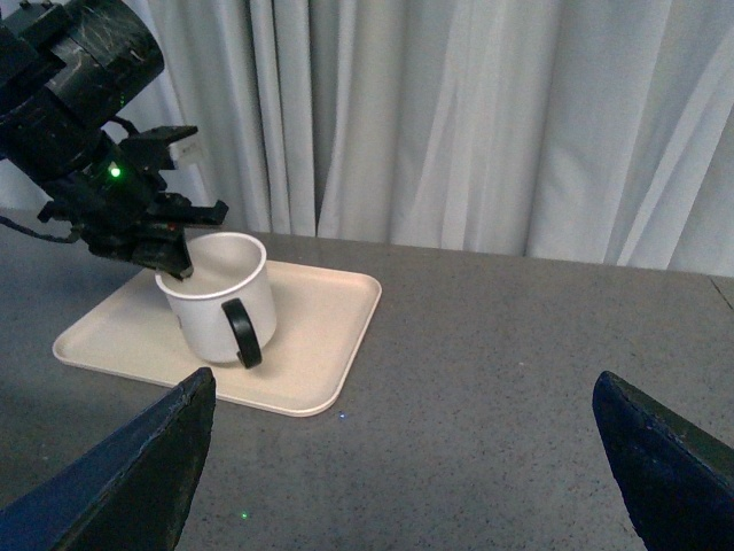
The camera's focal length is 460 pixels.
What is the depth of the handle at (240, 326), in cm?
40.2
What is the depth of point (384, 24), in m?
0.52
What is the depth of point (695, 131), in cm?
47.9
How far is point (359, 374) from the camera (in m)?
0.45
